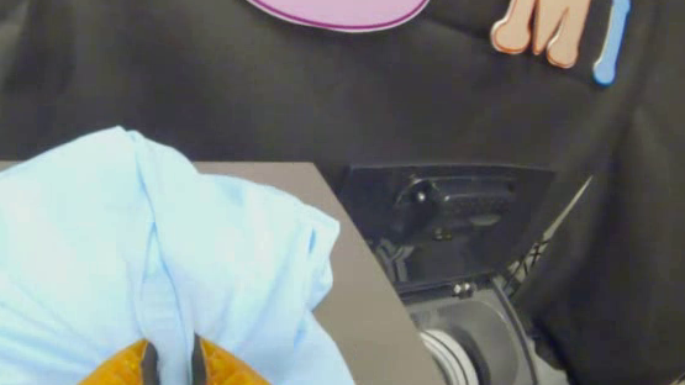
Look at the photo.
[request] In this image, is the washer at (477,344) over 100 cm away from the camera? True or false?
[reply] False.
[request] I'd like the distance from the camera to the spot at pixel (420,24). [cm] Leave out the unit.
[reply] 47.6
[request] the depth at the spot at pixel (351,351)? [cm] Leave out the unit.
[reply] 18.7
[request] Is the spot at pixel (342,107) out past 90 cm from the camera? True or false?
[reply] False.
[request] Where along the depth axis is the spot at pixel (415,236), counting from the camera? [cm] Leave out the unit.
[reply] 46.0
